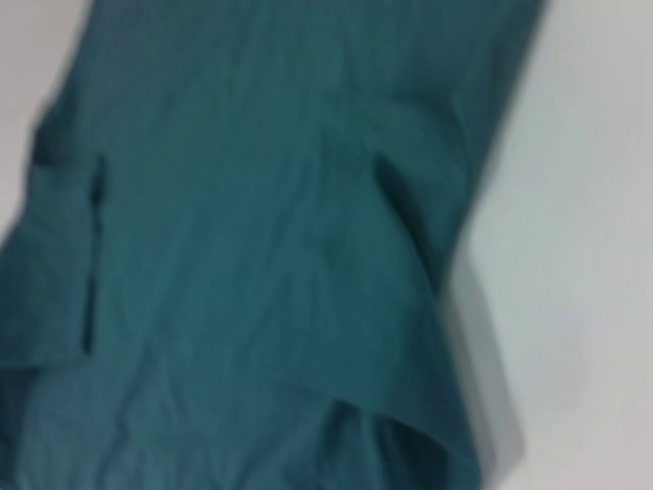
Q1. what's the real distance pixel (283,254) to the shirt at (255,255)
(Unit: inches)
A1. Around 1.0 inches.

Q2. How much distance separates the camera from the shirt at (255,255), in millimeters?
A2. 392 millimeters, roughly.

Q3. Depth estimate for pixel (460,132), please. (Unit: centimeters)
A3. Approximately 32.4 centimeters.

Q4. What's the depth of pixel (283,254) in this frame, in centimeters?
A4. 37.6 centimeters.

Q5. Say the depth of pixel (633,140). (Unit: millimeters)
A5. 270 millimeters.

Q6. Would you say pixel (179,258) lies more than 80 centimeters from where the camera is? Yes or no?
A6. no

